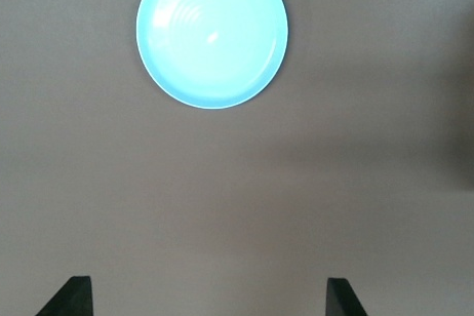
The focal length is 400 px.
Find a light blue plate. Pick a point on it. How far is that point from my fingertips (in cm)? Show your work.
Where the fingertips would meet: pixel (209, 300), depth ≈ 16.4 cm
Light blue plate: pixel (211, 14), depth ≈ 49.3 cm
Forward = object depth - fingertip depth = 49.3 - 16.4 = 32.9 cm
Right of the fingertips ≈ -1.7 cm
Down from the fingertips ≈ -23.0 cm
Distance = sqrt(forward^2 + right^2 + down^2) = sqrt(32.9^2 + (-1.7)^2 + (-23.0)^2) = 40.2 cm
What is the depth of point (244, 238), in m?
0.582
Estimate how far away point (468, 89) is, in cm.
51.5
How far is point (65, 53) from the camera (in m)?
0.517
